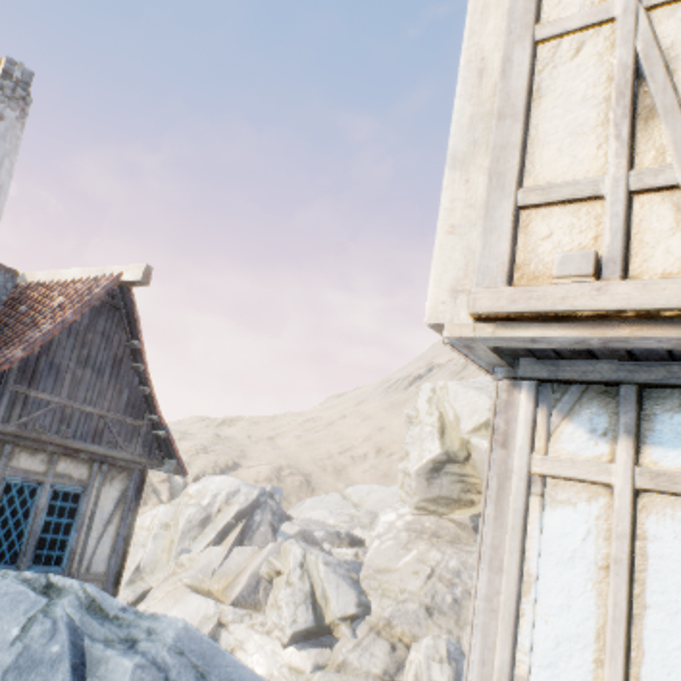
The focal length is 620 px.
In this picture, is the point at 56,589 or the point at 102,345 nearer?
the point at 56,589

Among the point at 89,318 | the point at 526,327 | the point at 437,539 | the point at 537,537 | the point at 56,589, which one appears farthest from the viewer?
the point at 437,539

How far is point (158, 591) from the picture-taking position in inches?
1297

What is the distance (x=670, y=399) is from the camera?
301 centimetres

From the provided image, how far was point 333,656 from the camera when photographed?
97.5 feet

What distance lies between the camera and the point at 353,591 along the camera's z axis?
3216 centimetres

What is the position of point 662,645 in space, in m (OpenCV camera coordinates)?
(1.24, 1.21, 2.76)

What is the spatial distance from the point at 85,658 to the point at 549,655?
472 centimetres

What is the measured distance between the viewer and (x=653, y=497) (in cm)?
293

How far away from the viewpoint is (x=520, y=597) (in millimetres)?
3052

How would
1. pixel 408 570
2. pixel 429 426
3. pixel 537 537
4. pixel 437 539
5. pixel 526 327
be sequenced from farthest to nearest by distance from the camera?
pixel 429 426 > pixel 437 539 > pixel 408 570 > pixel 537 537 > pixel 526 327

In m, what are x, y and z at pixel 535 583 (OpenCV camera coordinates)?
(0.84, 1.10, 3.04)

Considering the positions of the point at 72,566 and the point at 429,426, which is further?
the point at 429,426

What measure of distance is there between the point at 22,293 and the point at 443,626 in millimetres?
27239

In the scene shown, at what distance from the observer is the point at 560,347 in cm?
291

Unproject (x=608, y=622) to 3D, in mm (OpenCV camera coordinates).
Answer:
(1069, 1163, 2835)

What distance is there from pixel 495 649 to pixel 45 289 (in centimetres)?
962

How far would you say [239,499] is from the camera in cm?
3883

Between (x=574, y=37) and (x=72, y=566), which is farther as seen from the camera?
(x=72, y=566)

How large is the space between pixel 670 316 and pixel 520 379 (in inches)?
35.2

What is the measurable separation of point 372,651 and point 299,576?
5.05m

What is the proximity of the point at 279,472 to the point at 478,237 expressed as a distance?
57.9m

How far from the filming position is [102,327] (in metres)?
9.71
